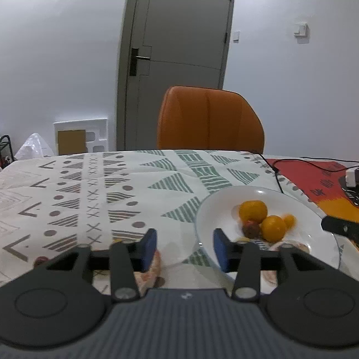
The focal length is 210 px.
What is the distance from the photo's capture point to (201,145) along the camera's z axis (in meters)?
0.802

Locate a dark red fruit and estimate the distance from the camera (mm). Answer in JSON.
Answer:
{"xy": [251, 229], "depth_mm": 257}

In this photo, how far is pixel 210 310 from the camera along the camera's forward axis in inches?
1.97

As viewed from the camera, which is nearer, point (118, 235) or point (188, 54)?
point (118, 235)

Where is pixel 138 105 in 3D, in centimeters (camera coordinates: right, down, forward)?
(-33.7, -59.5, 155.9)

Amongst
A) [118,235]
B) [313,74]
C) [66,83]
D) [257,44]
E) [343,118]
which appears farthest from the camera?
[66,83]

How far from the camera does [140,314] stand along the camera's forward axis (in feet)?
0.159

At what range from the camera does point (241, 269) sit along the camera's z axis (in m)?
0.074

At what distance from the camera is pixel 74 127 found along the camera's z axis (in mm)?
1454

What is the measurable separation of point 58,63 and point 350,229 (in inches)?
70.68

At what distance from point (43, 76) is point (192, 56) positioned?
121.7cm

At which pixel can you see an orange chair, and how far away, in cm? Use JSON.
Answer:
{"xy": [210, 121], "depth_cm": 81.1}

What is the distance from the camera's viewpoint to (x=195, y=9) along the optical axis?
125.9 centimetres

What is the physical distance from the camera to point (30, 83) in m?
1.179

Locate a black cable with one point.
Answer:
[276,171]

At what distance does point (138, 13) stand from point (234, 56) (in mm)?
851

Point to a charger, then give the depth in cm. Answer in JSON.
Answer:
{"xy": [358, 176], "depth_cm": 45.2}

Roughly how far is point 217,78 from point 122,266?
182.7cm

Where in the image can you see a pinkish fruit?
(152, 272)

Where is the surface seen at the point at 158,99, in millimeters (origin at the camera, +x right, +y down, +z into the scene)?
(-177, -651, 1580)

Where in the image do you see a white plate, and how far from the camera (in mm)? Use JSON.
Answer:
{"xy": [312, 221], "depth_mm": 267}

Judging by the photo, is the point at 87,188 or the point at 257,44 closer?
the point at 87,188

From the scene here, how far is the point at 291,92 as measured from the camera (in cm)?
95.1
